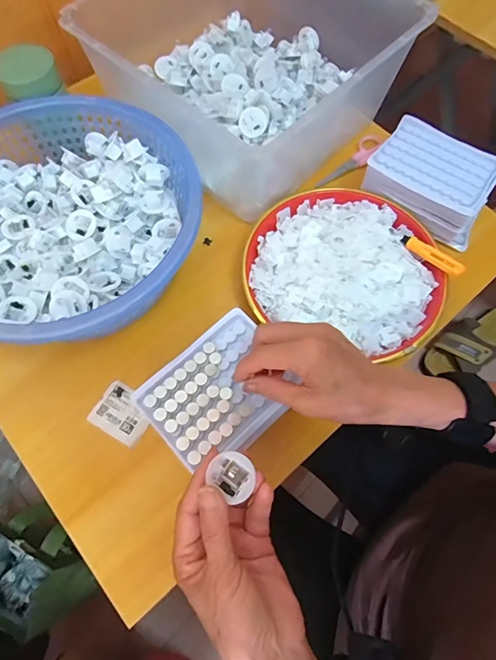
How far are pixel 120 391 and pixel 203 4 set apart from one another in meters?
0.544

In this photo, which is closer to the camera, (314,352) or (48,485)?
(314,352)

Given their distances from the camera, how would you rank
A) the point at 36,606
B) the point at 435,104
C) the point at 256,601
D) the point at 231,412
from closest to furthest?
the point at 256,601, the point at 231,412, the point at 36,606, the point at 435,104

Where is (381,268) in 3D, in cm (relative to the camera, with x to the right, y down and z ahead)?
(14.3, -6.5, 44.7)

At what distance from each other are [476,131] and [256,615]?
52.79 inches

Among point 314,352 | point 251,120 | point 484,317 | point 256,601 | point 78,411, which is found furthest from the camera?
point 484,317

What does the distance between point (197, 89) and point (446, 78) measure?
31.39 inches

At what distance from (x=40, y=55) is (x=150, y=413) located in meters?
0.403

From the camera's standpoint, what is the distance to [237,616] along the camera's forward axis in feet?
0.786

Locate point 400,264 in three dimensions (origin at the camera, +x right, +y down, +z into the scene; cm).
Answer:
(16.3, -7.0, 44.7)

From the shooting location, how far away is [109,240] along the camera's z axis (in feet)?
1.401

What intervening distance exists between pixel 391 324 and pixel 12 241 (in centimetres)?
40.1

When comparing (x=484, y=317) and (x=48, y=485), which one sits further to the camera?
(x=484, y=317)

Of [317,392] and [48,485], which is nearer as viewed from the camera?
[317,392]

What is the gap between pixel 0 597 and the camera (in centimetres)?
63.4

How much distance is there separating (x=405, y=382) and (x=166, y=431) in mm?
197

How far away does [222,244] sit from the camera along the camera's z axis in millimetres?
502

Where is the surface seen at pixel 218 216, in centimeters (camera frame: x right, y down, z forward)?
(-3.6, -14.0, 51.7)

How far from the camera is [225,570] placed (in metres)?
0.246

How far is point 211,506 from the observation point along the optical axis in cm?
25.7

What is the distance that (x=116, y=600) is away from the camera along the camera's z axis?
1.161ft

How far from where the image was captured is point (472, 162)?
0.479m

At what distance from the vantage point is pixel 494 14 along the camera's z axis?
66.8 cm
